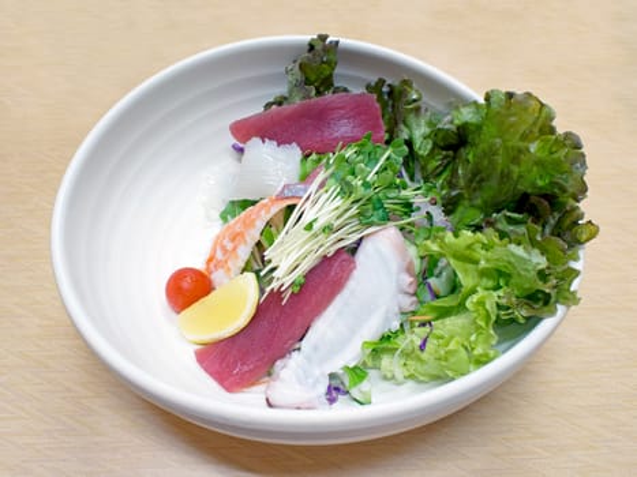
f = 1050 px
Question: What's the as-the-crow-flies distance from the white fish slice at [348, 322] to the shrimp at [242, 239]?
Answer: 59 millimeters

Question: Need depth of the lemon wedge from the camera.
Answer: 433 millimeters

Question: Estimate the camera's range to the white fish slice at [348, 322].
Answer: 427 millimeters

